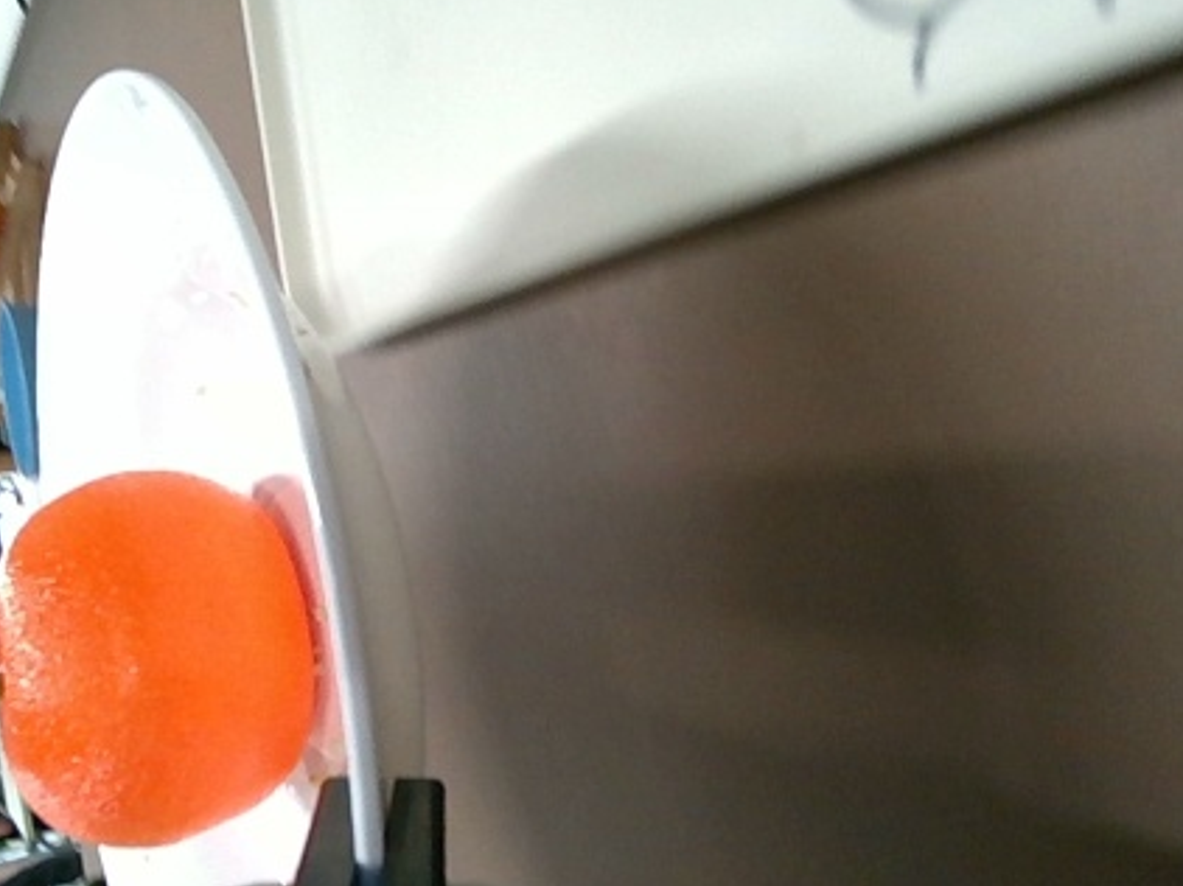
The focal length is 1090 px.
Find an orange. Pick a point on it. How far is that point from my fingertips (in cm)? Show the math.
Where the fingertips would meet: at (390, 848), depth: about 16.4 cm
Orange: at (152, 618), depth: about 18.1 cm
Forward = object depth - fingertip depth = 18.1 - 16.4 = 1.7 cm
Right of the fingertips: about -4.1 cm
Down from the fingertips: about -3.2 cm
Distance = sqrt(forward^2 + right^2 + down^2) = sqrt(1.7^2 + (-4.1)^2 + (-3.2)^2) = 5.5 cm
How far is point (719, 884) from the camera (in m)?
0.246
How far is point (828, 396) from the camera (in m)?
0.201
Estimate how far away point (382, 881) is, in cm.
13.2
